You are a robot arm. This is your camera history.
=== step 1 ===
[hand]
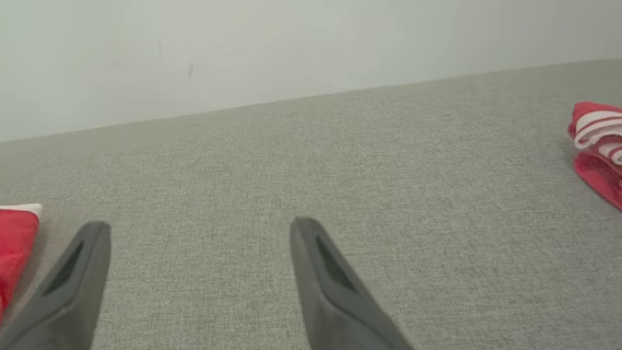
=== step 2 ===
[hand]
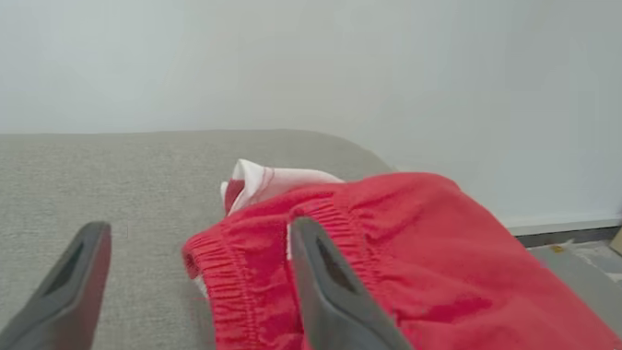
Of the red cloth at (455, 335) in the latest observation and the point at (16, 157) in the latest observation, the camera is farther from the point at (16, 157) in the latest observation.
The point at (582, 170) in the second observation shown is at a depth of 95.1 cm.
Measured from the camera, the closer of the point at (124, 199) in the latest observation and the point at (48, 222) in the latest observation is the point at (48, 222) in the latest observation.
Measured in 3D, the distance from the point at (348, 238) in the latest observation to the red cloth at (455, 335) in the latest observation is 5.4 cm.
